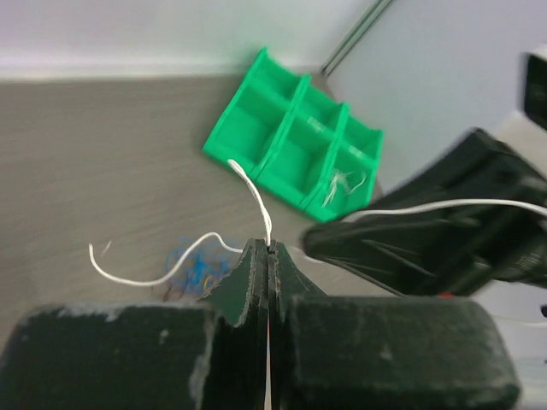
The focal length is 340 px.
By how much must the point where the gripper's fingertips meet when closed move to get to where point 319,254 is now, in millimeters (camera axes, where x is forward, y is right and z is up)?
(52, 30, -11)

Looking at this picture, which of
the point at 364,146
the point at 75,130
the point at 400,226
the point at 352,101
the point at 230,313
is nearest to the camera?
the point at 230,313

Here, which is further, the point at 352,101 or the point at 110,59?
the point at 352,101

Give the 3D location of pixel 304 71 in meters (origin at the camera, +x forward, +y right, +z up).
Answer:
(0.969, 0.088, 0.392)

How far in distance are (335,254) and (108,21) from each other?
1.991ft

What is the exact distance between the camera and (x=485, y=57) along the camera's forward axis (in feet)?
2.229

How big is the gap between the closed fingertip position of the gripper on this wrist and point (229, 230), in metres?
0.499

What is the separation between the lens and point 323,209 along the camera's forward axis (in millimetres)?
709

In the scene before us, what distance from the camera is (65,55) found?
1.968ft

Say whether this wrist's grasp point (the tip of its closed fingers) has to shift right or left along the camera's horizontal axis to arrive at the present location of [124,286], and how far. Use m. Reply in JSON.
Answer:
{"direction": "left", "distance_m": 0.230}

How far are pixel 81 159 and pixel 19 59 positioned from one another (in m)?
0.205

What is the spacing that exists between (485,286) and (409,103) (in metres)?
0.736

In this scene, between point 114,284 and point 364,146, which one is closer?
point 114,284

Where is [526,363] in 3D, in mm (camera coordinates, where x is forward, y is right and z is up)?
(729, 553, -344)

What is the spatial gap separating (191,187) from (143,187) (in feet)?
0.283

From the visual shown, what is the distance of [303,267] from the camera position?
0.686 metres

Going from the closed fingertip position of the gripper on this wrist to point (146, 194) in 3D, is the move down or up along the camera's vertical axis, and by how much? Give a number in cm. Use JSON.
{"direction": "up", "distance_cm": 4.0}

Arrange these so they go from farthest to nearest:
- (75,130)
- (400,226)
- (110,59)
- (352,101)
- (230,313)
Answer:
(352,101) → (110,59) → (75,130) → (400,226) → (230,313)

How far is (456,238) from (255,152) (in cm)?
58.5

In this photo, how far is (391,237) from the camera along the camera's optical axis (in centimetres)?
19.6

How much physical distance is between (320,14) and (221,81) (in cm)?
28.7

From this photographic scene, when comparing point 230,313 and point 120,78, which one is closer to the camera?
point 230,313

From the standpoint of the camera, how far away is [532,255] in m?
0.197

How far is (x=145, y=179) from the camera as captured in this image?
602mm

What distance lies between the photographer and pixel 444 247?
0.197 meters

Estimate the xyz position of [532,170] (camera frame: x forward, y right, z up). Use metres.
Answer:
(0.177, 0.138, 0.019)

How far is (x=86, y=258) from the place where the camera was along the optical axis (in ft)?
1.674
